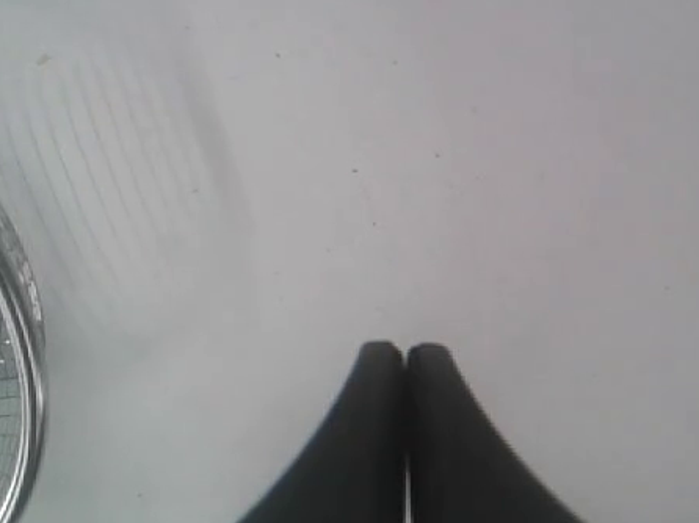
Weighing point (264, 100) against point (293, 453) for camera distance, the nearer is point (264, 100).
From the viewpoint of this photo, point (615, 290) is 9.7 inches away.
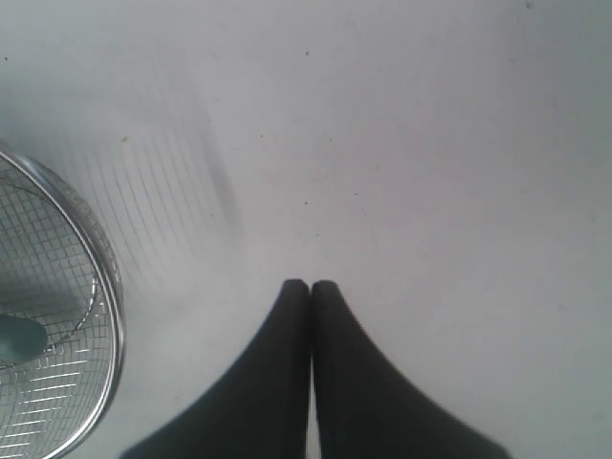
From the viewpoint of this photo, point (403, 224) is 9.7 inches away.
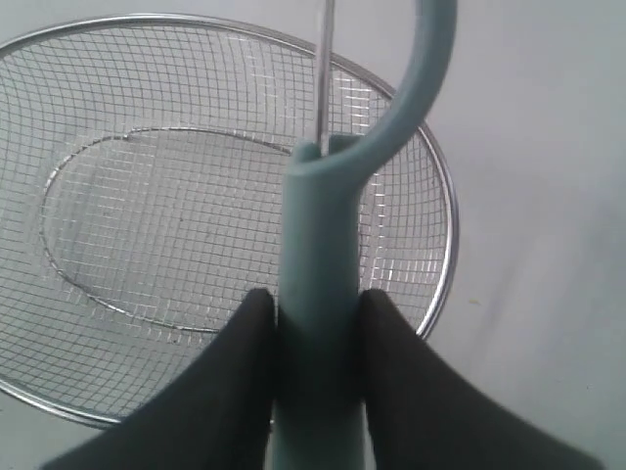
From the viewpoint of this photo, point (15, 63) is 12.2 inches away.
